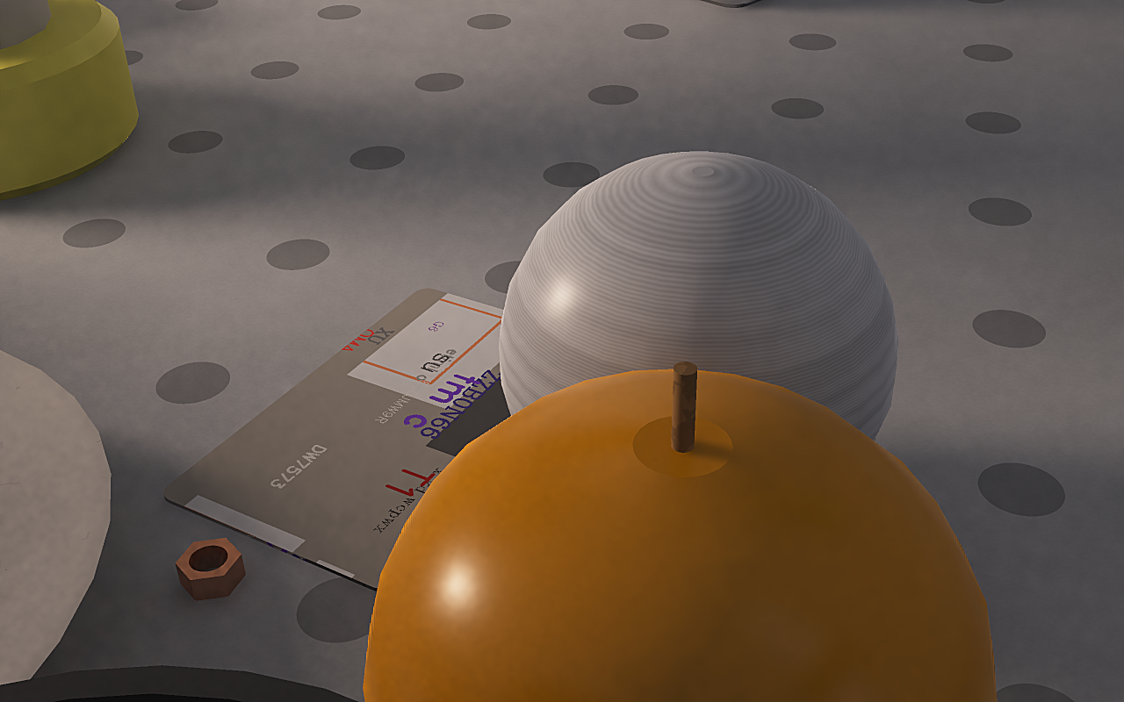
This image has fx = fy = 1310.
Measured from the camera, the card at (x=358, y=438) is 257 millimeters away.
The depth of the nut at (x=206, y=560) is 227 millimeters.
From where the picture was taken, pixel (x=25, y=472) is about 230 millimeters away.
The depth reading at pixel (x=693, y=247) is 192 millimeters.
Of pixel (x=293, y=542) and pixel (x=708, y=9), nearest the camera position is pixel (x=293, y=542).
